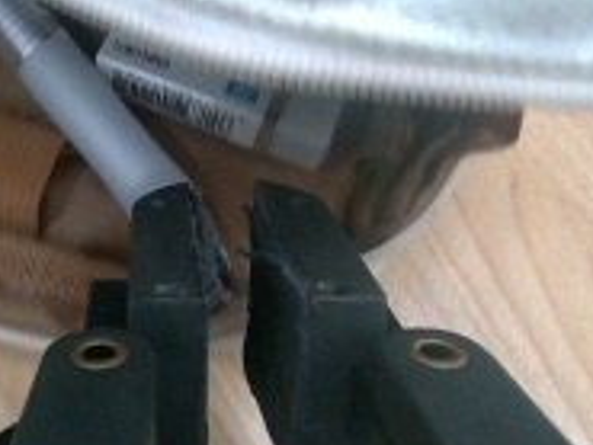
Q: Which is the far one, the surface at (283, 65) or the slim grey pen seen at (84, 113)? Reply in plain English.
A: The slim grey pen seen at (84, 113), it's more distant.
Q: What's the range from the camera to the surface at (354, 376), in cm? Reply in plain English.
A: I'd estimate 7.1 cm.
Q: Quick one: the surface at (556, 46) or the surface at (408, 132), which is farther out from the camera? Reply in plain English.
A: The farther one is the surface at (408, 132).
